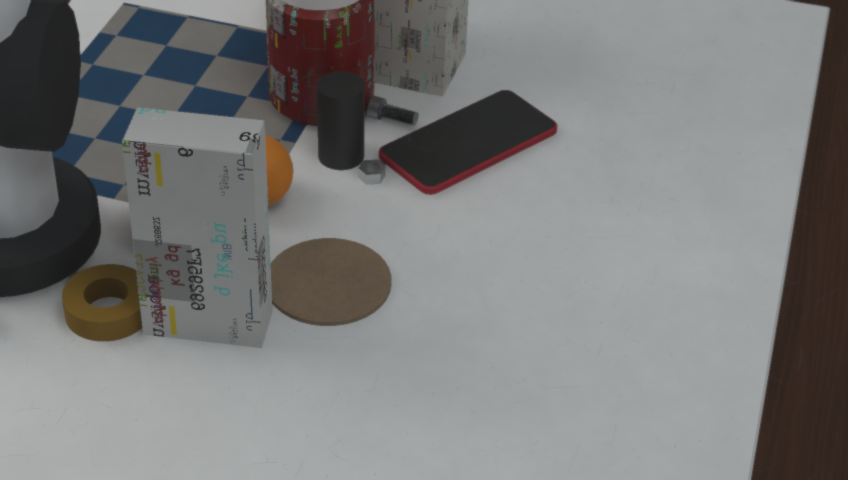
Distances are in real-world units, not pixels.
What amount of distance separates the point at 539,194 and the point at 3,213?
16.42 inches

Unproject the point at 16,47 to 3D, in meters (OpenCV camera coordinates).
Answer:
(-0.274, -0.130, 1.136)

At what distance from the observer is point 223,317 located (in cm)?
119.3

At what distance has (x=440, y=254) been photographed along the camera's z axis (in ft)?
4.237

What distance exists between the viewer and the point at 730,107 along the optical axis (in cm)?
144.8

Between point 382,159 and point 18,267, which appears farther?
point 382,159

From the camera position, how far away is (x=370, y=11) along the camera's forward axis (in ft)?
4.473

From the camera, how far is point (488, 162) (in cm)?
136.9

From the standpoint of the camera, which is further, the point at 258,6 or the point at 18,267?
the point at 258,6

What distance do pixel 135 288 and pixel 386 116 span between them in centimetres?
29.4

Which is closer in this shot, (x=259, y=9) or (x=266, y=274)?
(x=266, y=274)

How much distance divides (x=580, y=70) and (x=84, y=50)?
0.437 metres

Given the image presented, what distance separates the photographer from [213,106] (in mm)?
1428

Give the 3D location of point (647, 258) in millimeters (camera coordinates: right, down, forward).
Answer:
(171, 14, 1295)

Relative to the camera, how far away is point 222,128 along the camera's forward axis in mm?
1114

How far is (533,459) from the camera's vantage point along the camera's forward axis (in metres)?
1.134

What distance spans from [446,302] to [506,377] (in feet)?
0.287

